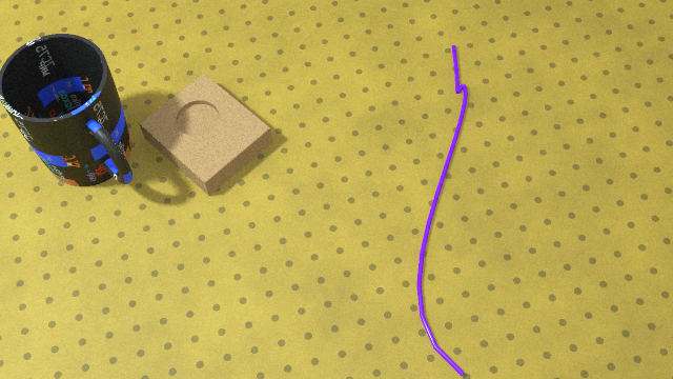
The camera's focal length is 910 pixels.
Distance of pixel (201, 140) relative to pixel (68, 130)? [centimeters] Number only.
11.6
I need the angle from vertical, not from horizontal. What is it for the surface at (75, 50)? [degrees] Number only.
1
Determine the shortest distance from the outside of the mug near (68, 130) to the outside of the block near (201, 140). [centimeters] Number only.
1.0
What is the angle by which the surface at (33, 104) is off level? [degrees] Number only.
87
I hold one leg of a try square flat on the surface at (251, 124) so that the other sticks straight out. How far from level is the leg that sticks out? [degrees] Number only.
90
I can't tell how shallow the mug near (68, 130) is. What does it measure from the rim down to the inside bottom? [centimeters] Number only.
10.3
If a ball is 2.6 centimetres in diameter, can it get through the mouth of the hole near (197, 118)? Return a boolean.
true
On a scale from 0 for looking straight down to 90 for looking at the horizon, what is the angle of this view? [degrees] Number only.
30
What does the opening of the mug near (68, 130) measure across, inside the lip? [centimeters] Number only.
7.9
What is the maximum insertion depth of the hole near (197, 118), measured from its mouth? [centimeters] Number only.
0.5
